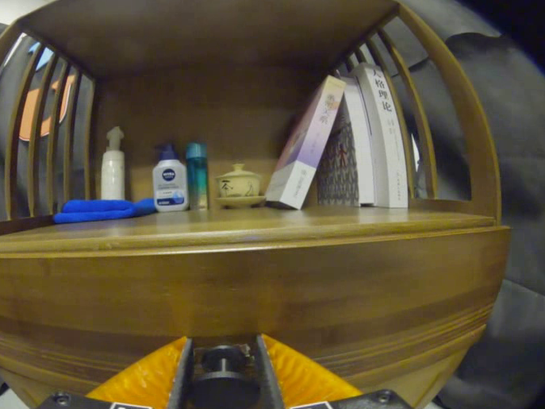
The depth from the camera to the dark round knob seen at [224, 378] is 0.088 m.
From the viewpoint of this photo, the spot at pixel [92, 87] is 0.389 m away.
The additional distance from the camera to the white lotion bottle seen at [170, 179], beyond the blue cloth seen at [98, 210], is 0.114 m.
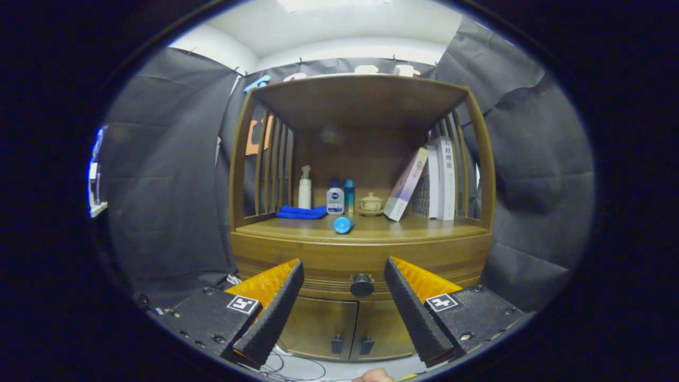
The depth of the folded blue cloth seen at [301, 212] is 0.491 m.
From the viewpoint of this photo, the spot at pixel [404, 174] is 0.508 m away.
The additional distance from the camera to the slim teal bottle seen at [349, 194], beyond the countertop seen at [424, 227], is 0.259 m.
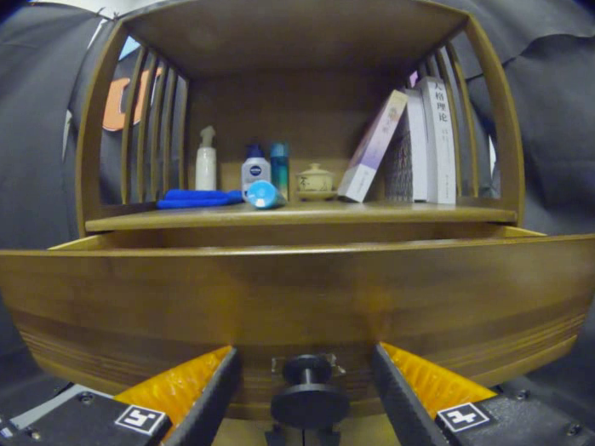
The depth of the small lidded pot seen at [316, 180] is 0.522 m.
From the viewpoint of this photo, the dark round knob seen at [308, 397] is 0.093 m away.
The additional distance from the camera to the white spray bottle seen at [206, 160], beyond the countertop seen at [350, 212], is 0.288 m.
